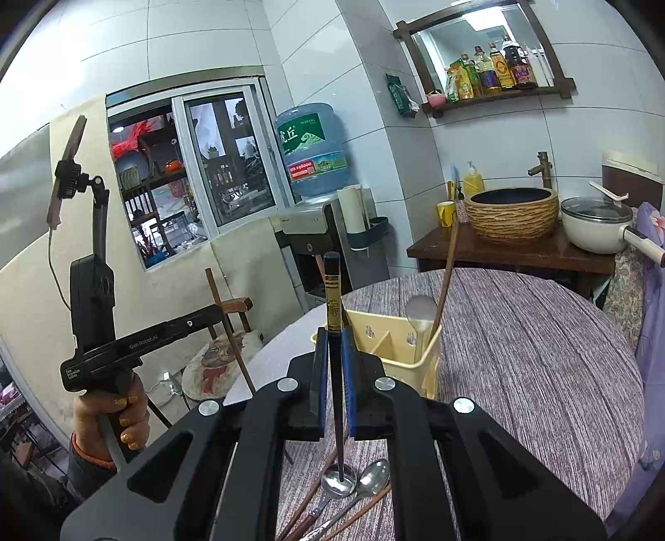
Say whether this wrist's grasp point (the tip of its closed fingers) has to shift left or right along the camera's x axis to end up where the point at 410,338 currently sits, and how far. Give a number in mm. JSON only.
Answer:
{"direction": "right", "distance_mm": 90}

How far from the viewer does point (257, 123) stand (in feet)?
3.416

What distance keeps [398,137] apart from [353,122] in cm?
19.9

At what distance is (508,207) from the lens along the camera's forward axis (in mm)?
622

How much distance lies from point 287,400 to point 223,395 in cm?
68.3

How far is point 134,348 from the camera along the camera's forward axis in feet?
0.463

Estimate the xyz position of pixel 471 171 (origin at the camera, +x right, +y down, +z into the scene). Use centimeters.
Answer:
(63.1, -44.3, 98.1)

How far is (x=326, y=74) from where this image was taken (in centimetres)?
89.5

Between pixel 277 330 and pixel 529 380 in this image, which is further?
pixel 277 330

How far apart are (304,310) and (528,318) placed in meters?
1.032

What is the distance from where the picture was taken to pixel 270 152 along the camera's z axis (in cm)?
111.0

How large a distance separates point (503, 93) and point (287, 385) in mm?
1161

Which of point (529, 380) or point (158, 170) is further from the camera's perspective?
point (158, 170)

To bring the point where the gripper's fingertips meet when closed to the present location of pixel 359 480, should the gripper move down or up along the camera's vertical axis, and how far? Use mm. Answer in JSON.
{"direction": "down", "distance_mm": 216}

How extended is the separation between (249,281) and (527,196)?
3.987ft

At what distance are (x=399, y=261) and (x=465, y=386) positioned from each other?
0.814 meters

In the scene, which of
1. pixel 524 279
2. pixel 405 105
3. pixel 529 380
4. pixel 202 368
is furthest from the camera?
pixel 405 105

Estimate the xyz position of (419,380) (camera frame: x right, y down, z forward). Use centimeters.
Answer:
(8.1, 10.6, 21.7)

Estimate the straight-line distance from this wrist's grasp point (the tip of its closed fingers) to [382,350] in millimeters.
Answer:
183

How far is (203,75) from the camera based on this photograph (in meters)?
0.806

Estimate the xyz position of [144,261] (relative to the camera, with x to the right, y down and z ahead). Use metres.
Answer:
(-0.773, -0.031, 0.843)

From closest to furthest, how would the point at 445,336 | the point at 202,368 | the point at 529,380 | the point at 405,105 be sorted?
1. the point at 529,380
2. the point at 445,336
3. the point at 202,368
4. the point at 405,105

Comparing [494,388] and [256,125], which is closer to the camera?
[494,388]

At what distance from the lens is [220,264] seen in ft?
3.243

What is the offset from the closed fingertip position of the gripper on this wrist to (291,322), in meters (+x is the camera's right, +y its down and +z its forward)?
(-0.205, 0.225, 1.094)

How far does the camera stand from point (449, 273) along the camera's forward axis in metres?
0.235

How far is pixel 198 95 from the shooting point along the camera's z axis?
0.827m
